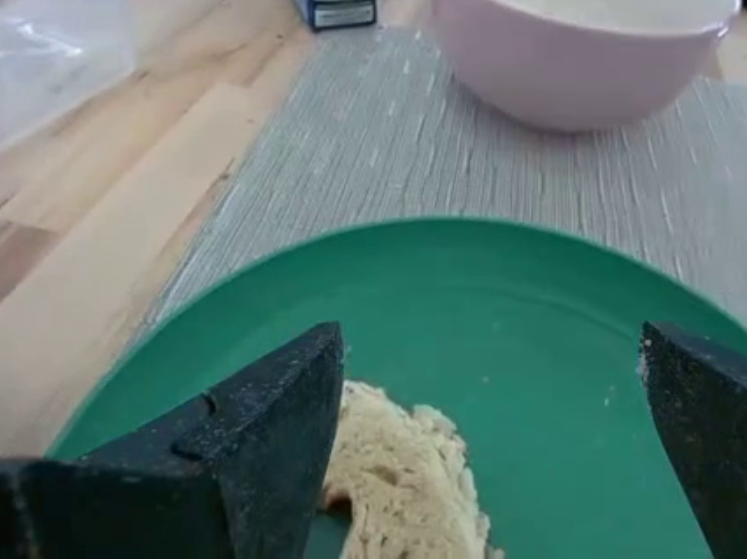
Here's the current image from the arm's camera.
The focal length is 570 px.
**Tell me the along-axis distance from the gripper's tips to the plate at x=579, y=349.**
110 mm

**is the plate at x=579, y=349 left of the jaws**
no

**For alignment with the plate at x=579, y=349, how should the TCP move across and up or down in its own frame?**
46 mm to the right, 63 mm down

